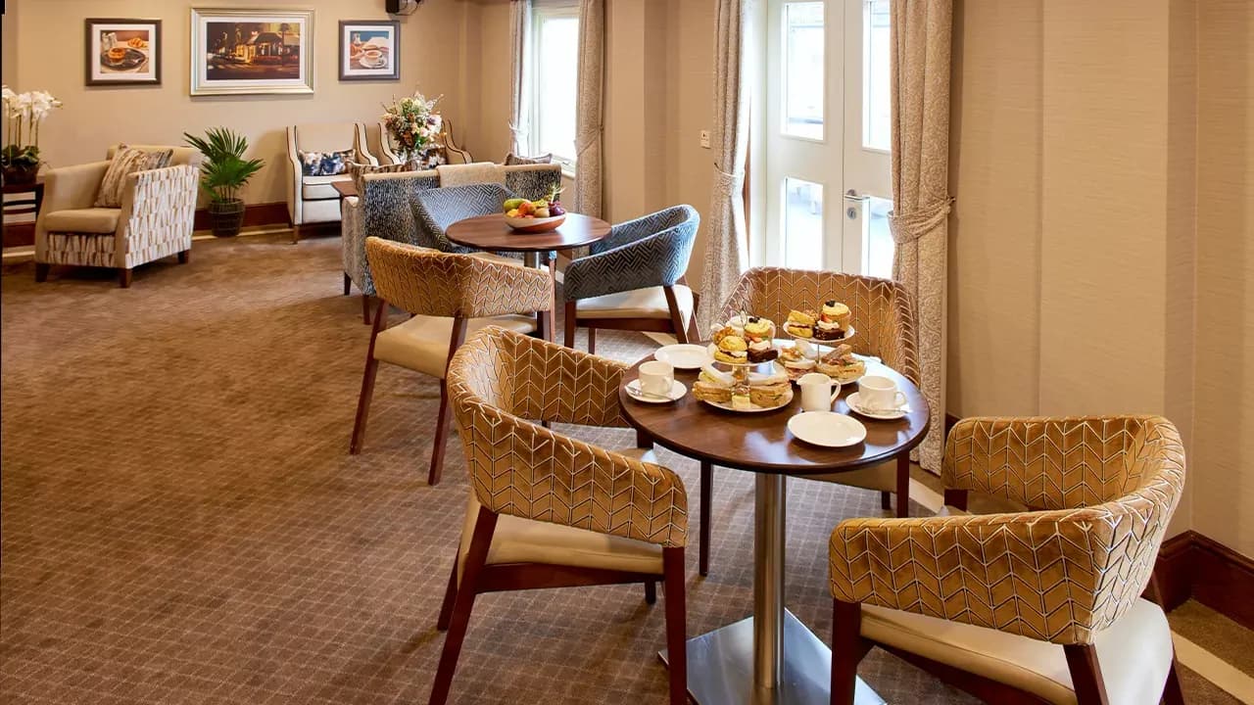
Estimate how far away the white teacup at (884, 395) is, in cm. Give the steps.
Opposite edges: (858, 395), (903, 395)
Actual span ≈ 11.2 cm
Apparent span = 903 - 858 = 45 px
Focal length ≈ 1060 px
Distance from the camera = focal length · actual span / apparent span = 1060 · 11.2 / 45 = 263.8 cm
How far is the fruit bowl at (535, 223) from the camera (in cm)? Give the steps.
Opposite edges: (505, 219), (566, 218)
Actual span ≈ 29.9 cm
Apparent span = √((566 - 505)² + (219 - 218)²) = 61 px
Distance from the camera = focal length · actual span / apparent span = 1060 · 29.9 / 61 = 519.6 cm
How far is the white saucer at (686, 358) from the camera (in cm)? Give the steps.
Opposite edges: (654, 357), (711, 357)
Actual span ≈ 16.5 cm
Apparent span = 711 - 654 = 57 px
Distance from the camera = focal length · actual span / apparent span = 1060 · 16.5 / 57 = 306.8 cm
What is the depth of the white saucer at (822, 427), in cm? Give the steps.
Opposite edges: (788, 429), (865, 429)
Actual span ≈ 18.3 cm
Apparent span = 865 - 788 = 77 px
Distance from the camera = focal length · actual span / apparent span = 1060 · 18.3 / 77 = 251.9 cm
